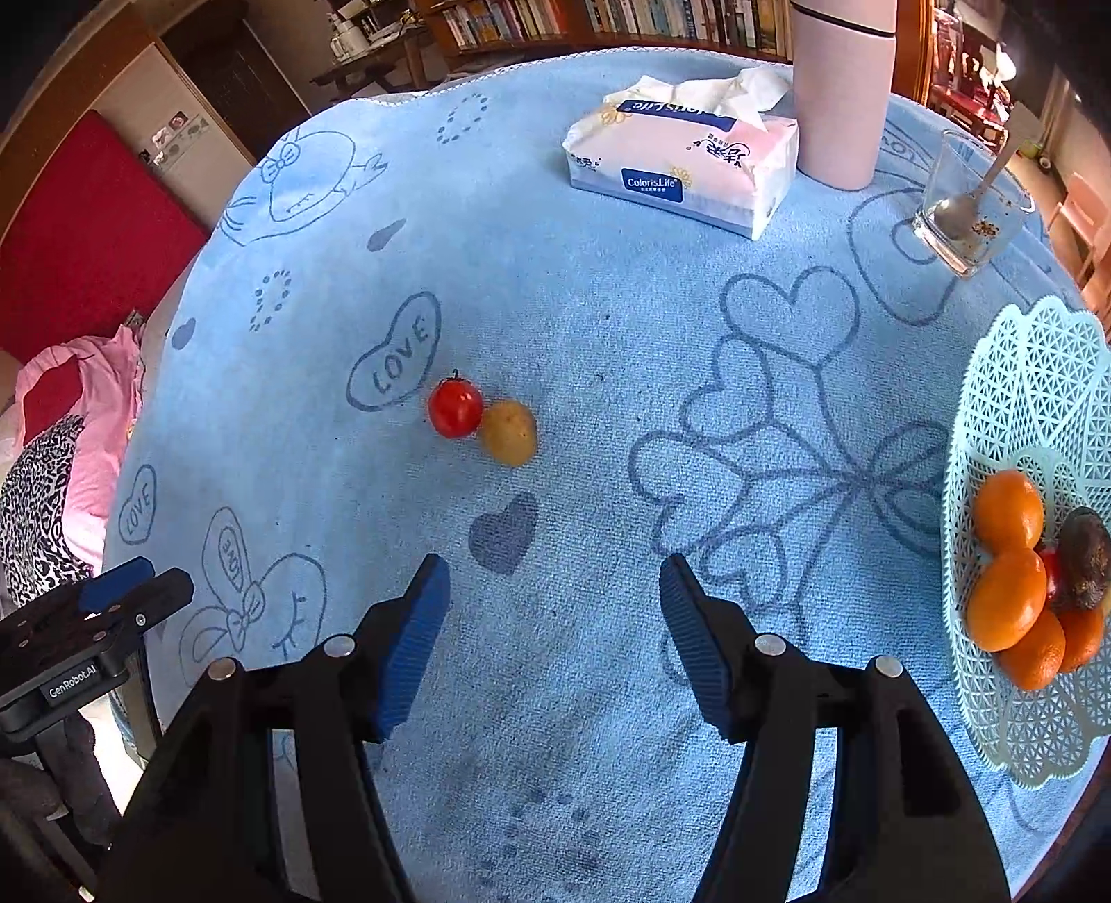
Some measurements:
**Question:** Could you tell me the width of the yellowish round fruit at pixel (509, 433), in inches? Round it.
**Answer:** About 1in

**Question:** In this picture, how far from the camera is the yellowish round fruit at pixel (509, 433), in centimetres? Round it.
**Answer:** About 17cm

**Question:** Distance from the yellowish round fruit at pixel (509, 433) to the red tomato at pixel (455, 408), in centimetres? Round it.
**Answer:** About 3cm

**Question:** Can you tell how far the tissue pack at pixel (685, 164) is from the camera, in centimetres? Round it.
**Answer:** About 17cm

